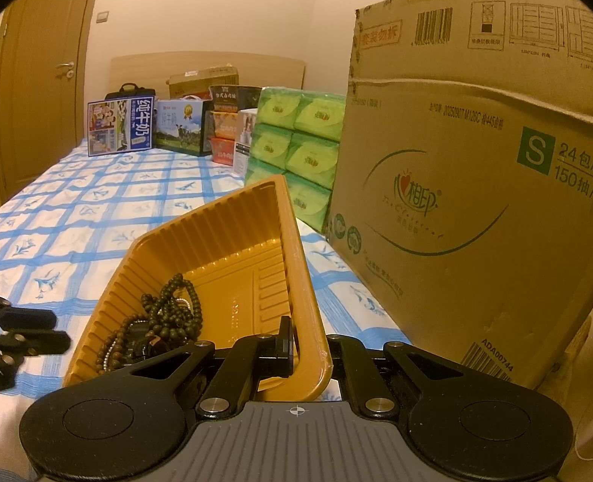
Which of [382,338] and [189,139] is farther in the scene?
[189,139]

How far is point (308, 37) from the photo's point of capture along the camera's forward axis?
160.6 cm

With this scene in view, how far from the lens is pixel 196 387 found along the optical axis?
6.8 cm

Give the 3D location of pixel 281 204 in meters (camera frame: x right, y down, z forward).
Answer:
(-0.012, -0.029, 0.223)

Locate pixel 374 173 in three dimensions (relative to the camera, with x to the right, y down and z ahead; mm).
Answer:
(97, -85, 335)

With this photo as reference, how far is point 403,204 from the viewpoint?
0.945 feet

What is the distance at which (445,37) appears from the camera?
0.186 m

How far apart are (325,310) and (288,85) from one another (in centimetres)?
182.4

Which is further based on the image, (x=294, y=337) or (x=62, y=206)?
(x=62, y=206)

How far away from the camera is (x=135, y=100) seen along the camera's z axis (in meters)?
0.844

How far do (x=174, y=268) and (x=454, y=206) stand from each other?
0.304 meters

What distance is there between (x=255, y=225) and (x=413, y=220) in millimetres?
167

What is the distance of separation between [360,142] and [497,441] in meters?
0.370

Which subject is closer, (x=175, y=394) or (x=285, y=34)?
(x=175, y=394)

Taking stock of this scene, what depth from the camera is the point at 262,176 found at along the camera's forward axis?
600mm

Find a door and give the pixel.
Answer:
(45, 89)

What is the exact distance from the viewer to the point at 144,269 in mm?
280

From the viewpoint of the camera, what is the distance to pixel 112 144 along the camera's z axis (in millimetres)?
871

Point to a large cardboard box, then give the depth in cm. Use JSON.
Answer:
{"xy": [467, 184], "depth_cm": 20.4}
